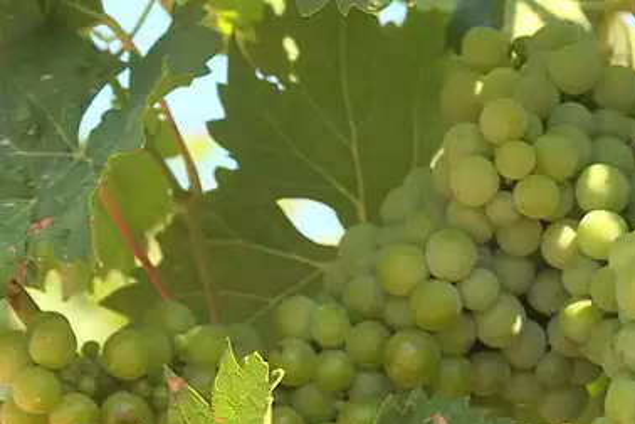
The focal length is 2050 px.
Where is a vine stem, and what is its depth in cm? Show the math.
Pixel: (131, 241)
Endpoints: (99, 184), (168, 298)
Apparent size = √((168 − 99)² + (298 − 184)²) = 133 px
Real size ≈ 3.6 cm
Distance from the camera = focal length × real size / apparent size = 2050 × 3.6 / 133 = 55.5 cm
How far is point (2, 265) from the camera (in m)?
0.497
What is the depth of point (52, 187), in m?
0.516
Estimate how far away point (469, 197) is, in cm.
52.4
